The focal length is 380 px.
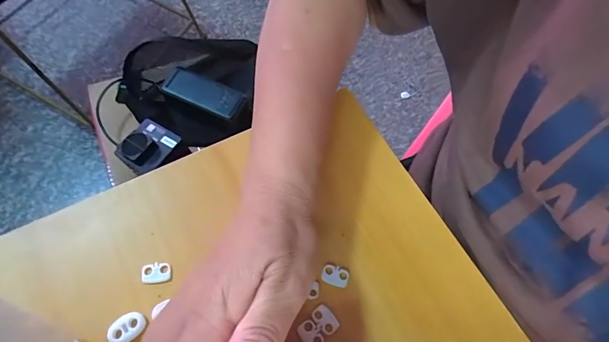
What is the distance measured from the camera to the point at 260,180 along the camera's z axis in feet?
0.750

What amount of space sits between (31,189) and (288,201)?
86.3cm

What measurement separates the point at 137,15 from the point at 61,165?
1.601 feet

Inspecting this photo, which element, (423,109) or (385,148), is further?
(423,109)

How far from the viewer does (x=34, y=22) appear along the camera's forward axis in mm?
1088

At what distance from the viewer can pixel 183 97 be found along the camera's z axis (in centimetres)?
60.2

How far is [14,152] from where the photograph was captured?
885mm

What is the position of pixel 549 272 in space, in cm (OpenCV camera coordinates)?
(15.2, 6.3, 23.8)

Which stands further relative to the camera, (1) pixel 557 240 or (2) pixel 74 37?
(2) pixel 74 37

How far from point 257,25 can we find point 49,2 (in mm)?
616

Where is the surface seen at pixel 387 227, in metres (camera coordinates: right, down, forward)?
(0.061, 0.042, 0.280)

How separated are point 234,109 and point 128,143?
0.161m

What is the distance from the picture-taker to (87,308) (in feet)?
0.795

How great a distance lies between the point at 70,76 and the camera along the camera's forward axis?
1.003 metres

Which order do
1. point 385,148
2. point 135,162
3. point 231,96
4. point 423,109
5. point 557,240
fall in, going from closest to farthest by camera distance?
point 557,240 → point 385,148 → point 135,162 → point 231,96 → point 423,109

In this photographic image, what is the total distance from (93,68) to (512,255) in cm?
108.0

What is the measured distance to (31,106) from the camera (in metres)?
0.945

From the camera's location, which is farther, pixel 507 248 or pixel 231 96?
pixel 231 96

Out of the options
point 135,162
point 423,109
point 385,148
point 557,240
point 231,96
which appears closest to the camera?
point 557,240

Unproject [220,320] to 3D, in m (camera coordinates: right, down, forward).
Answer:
(-0.039, 0.069, 0.177)

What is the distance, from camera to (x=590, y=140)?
0.605 ft

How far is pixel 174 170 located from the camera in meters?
0.288

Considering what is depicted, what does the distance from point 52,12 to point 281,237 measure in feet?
4.113
